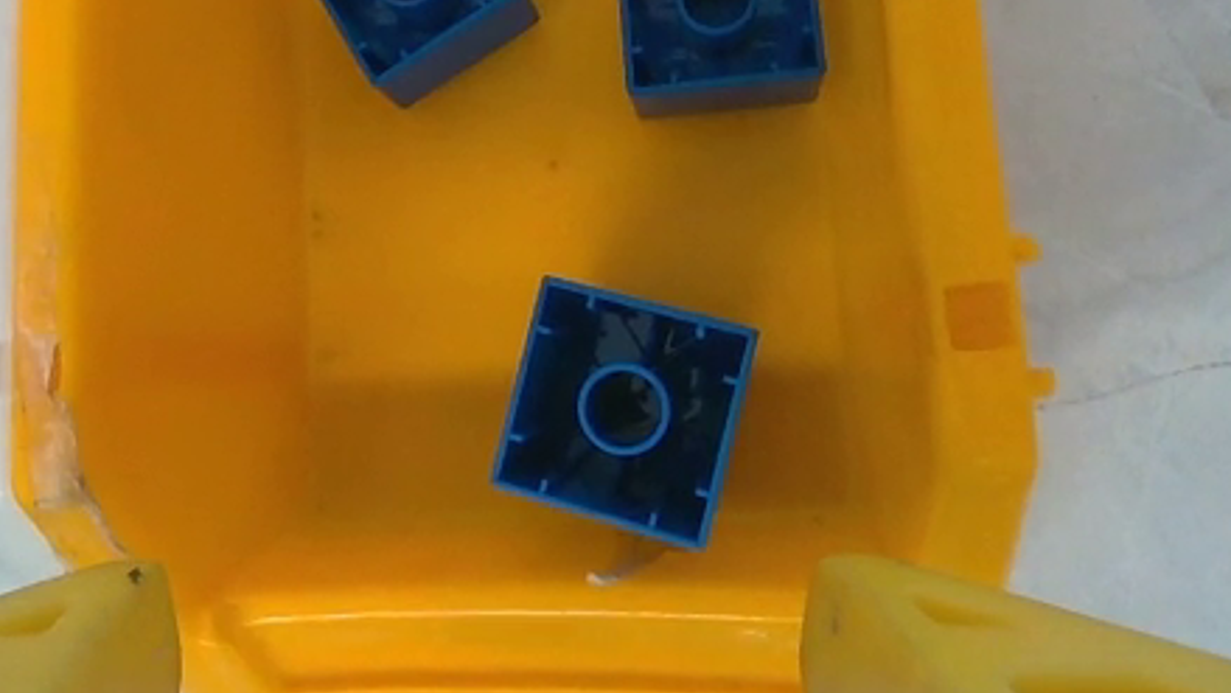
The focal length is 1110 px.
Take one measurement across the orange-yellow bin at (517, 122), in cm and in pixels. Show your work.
Real size: about 12.1 cm
Endpoints: (21, 122), (994, 122)
Size in the image = 994 - 21 = 973 px
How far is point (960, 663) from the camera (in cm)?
7.0
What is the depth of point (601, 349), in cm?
17.3
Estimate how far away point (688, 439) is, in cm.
16.6
